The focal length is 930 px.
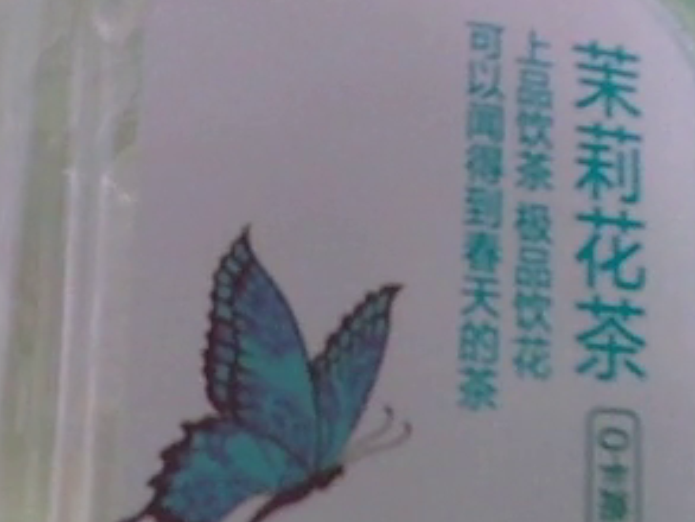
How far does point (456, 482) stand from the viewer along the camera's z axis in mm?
52

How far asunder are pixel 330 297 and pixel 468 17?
0.02m

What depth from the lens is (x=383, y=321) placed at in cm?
5.2

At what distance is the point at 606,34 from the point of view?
2.22 inches

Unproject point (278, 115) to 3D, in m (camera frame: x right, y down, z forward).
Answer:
(-0.004, -0.008, 0.052)

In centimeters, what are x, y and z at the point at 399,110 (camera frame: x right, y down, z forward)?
(0.3, -0.9, 5.3)

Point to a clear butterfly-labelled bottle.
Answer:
(373, 359)

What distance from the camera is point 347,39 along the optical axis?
0.05m

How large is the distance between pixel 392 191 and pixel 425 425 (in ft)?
0.04

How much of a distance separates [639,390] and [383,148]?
0.02m

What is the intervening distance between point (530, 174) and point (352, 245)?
11 mm

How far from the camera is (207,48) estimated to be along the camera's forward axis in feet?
0.17

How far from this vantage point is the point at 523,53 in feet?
0.18

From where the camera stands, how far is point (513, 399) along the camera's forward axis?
0.05m

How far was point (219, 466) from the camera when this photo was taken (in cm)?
5.0
